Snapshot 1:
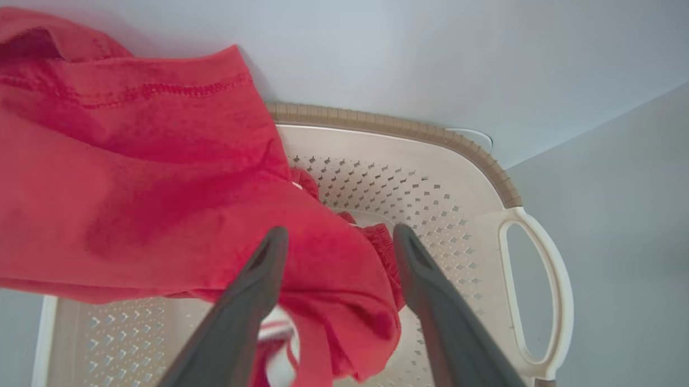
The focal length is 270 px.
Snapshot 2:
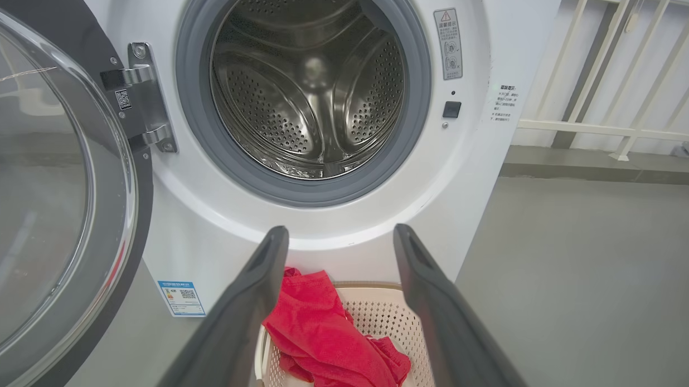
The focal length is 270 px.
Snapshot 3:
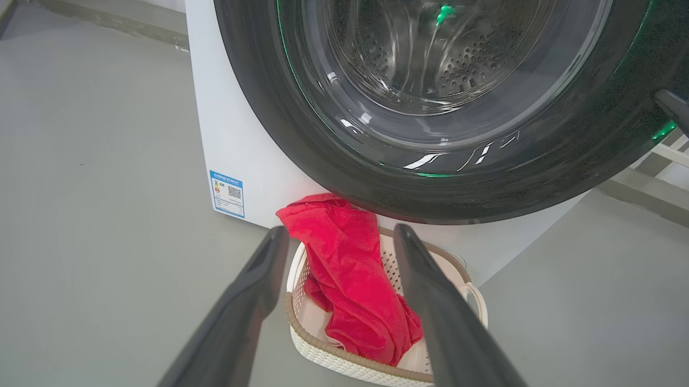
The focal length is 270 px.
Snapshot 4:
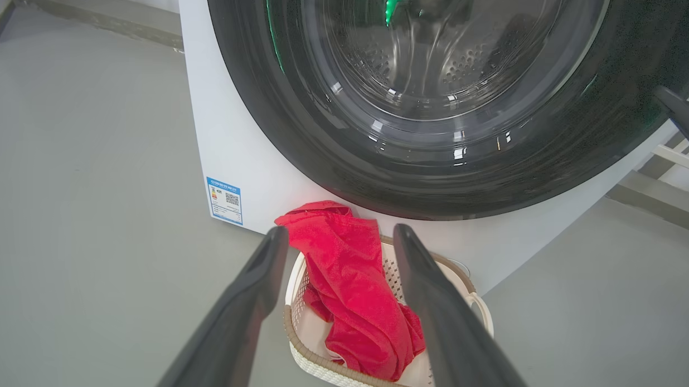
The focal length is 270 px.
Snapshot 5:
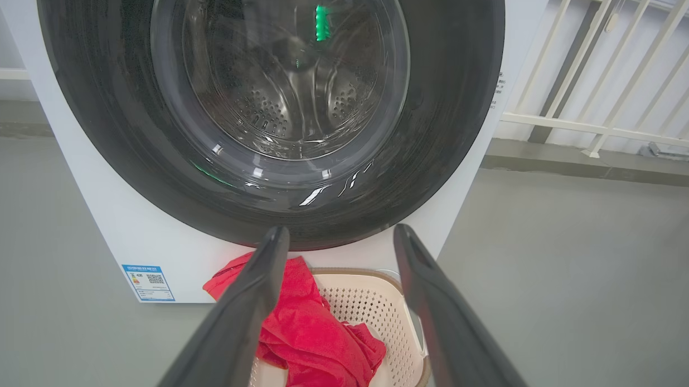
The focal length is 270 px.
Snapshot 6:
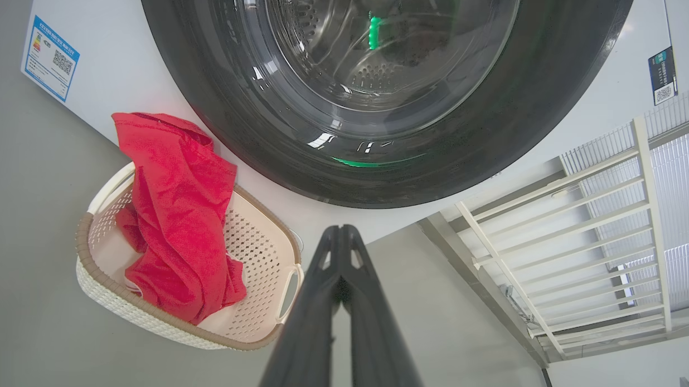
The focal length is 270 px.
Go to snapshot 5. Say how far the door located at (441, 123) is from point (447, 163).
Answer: Roughly 2.3 inches
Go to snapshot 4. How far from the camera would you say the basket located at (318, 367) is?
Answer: Roughly 12.6 inches
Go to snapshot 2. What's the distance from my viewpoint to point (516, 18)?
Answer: Roughly 11.9 inches
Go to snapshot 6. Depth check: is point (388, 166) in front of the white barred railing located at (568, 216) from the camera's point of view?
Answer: Yes
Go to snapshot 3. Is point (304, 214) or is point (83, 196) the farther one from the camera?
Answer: Point (83, 196)
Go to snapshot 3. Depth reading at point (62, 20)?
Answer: Roughly 41.0 inches
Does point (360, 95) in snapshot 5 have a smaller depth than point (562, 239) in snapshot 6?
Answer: Yes
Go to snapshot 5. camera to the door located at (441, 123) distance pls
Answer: Roughly 12.8 inches
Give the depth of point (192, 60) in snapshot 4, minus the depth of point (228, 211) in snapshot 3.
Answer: -9.0 inches
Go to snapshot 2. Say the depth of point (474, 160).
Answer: Roughly 15.6 inches
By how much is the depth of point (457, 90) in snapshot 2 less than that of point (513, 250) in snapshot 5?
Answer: 18.7 inches
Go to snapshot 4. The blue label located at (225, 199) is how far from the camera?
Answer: Roughly 20.5 inches
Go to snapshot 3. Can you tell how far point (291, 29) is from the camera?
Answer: Roughly 12.1 inches
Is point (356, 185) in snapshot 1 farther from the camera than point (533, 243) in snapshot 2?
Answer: No
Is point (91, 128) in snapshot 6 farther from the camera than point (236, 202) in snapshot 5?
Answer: Yes
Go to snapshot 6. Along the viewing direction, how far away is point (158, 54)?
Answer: Roughly 13.0 inches
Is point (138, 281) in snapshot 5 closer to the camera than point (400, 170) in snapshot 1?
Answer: No
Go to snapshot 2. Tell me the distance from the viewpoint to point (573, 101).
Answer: Roughly 47.5 inches
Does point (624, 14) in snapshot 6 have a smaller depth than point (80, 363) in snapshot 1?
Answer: No
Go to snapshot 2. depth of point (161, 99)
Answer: Roughly 13.4 inches
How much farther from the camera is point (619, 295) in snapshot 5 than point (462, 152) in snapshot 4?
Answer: 14.4 inches
